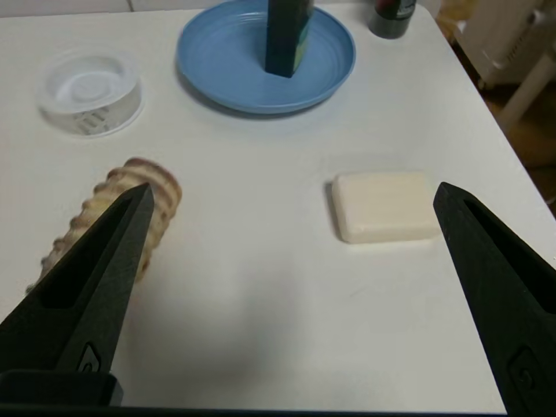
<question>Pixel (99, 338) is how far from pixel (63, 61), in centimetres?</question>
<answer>Approx. 40.2 centimetres.</answer>
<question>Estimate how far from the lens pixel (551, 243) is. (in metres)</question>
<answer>Approx. 0.335 metres.</answer>
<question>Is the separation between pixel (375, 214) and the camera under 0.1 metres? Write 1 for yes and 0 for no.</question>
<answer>0</answer>
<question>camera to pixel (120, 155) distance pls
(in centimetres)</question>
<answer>Approx. 36.1 centimetres.</answer>
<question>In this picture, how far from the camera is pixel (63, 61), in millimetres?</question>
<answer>Approx. 383 millimetres.</answer>
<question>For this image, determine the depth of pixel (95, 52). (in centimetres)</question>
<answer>Approx. 39.5 centimetres.</answer>
